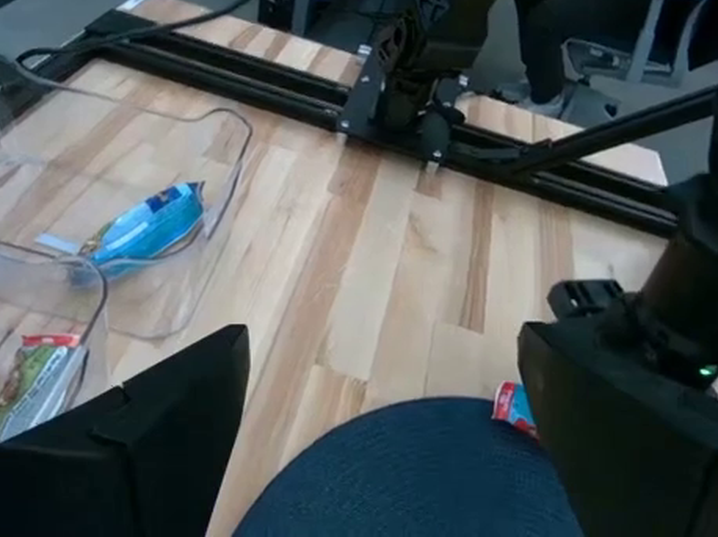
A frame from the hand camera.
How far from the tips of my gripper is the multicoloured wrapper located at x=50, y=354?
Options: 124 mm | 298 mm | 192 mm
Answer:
298 mm
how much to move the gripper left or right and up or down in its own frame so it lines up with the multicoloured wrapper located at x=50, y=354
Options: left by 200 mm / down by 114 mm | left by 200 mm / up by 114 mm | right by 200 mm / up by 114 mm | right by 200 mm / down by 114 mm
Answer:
left by 200 mm / down by 114 mm
